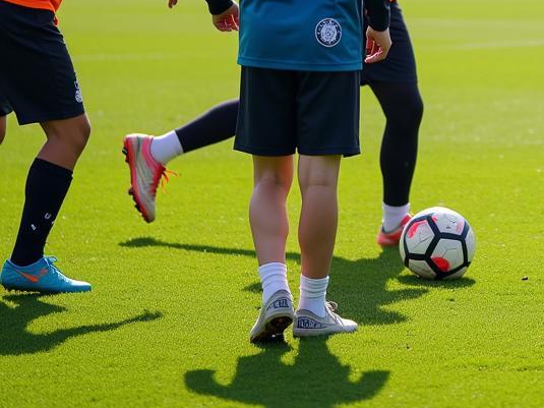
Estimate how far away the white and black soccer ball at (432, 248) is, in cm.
1191.4
